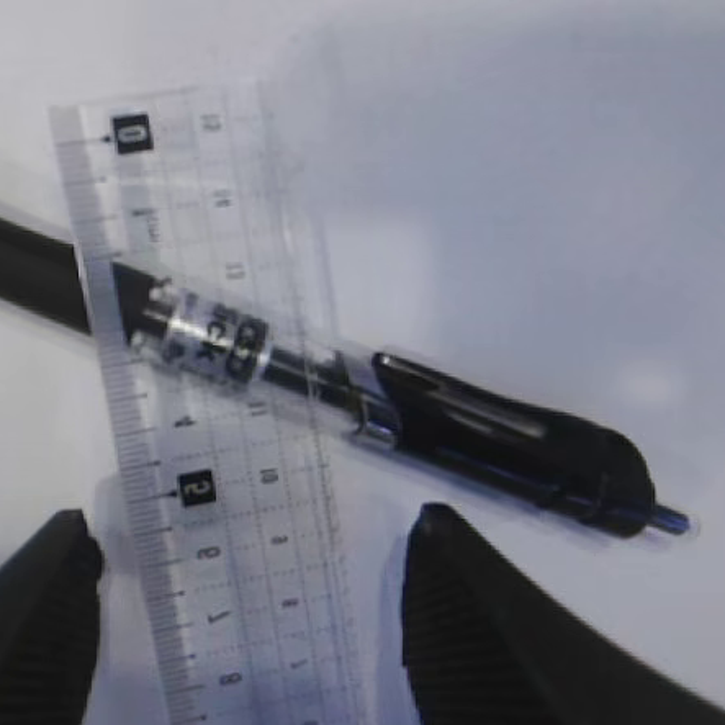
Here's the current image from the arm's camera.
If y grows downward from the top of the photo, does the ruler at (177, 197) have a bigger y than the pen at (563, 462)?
no

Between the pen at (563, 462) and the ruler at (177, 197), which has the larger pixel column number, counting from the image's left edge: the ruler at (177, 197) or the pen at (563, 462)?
the pen

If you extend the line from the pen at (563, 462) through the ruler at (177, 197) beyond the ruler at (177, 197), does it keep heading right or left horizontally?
left

